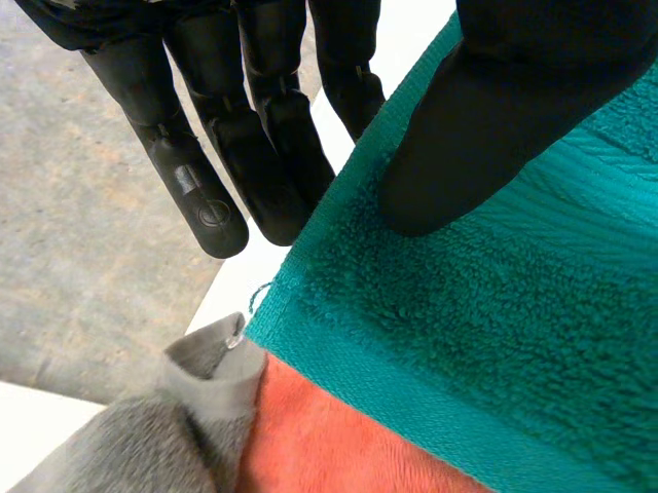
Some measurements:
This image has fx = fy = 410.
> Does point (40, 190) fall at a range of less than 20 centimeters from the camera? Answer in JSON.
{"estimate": false}
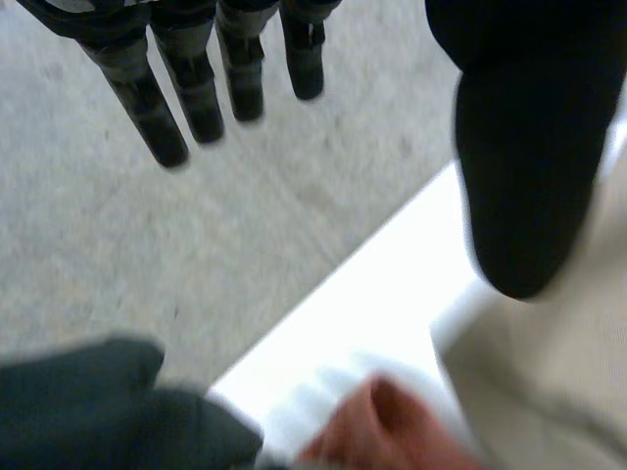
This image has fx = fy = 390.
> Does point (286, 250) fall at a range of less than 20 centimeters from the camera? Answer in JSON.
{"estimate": false}
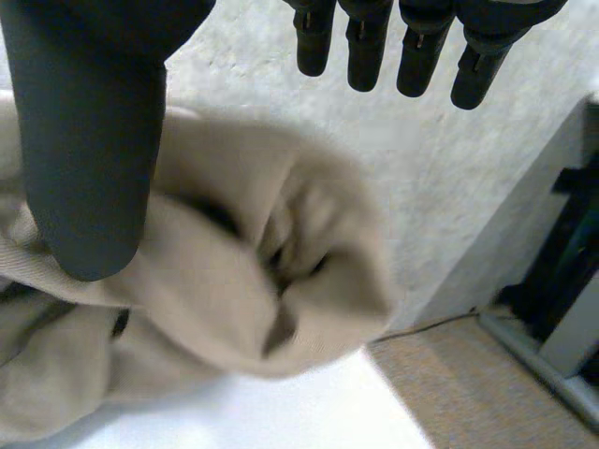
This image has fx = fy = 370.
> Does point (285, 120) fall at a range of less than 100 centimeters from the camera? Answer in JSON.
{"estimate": true}
